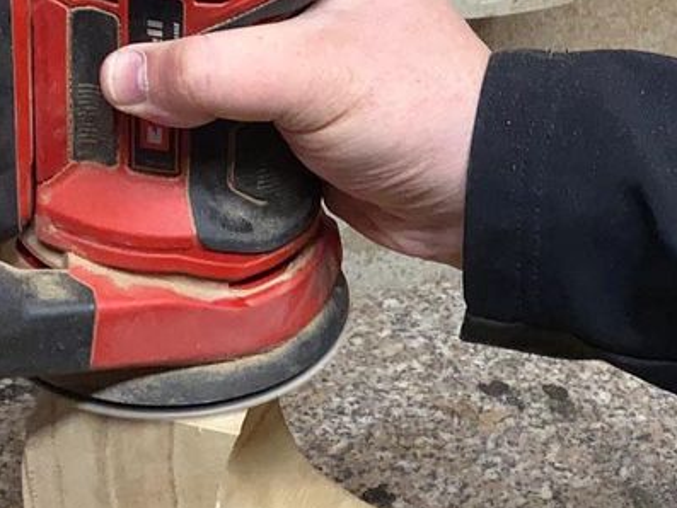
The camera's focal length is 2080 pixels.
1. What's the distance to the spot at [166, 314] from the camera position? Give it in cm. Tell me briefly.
About 81.1 cm from the camera.
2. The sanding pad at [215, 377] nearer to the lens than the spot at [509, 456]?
Yes.
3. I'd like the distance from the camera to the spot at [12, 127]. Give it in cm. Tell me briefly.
About 80.4 cm from the camera.
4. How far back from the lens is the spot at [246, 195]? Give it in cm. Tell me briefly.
Maybe 82.2 cm.
